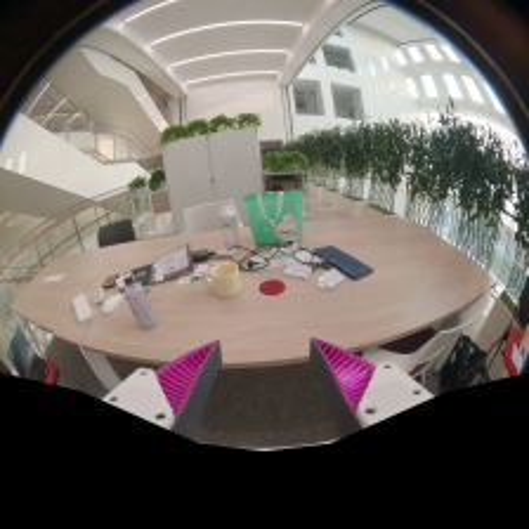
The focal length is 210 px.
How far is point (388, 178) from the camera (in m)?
2.49
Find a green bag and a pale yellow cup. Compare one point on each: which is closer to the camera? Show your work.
Green bag: at (275, 218), depth ≈ 96.1 cm
Pale yellow cup: at (225, 279), depth ≈ 63.7 cm
Comparison: 63.7 < 96.1
Closer: pale yellow cup
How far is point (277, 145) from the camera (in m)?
6.36
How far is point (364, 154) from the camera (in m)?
2.81
